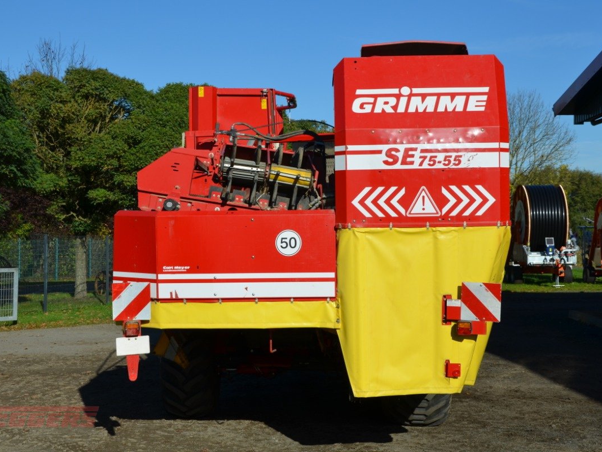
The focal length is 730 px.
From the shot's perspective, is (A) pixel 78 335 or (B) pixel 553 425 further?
(A) pixel 78 335

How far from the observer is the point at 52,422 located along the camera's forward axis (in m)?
7.21

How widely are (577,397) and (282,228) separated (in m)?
4.34

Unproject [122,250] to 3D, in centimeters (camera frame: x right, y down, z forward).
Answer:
(-149, 20, 613)

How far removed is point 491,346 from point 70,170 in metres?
17.8

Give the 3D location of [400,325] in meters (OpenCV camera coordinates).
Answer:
(0.79, 0.79, 5.80)

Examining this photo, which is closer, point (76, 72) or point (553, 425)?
point (553, 425)

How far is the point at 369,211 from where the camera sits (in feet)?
18.9

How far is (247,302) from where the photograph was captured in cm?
590

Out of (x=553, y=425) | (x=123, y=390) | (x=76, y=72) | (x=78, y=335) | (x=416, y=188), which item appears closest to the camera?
(x=416, y=188)

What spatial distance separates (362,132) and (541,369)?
555cm

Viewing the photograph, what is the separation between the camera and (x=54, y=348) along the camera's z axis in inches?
489

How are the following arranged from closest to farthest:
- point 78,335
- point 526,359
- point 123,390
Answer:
point 123,390 → point 526,359 → point 78,335

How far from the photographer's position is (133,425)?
7065mm

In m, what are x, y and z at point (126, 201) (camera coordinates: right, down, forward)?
(-5.66, -0.80, 23.88)

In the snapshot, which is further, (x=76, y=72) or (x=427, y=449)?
(x=76, y=72)

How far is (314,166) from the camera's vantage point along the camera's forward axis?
26.0 ft

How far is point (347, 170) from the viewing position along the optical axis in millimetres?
5771

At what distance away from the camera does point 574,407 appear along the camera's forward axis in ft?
25.0

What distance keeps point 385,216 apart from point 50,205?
2167 cm

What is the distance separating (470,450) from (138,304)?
118 inches

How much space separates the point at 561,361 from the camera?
10.4 meters

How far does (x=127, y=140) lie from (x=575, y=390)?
1776cm
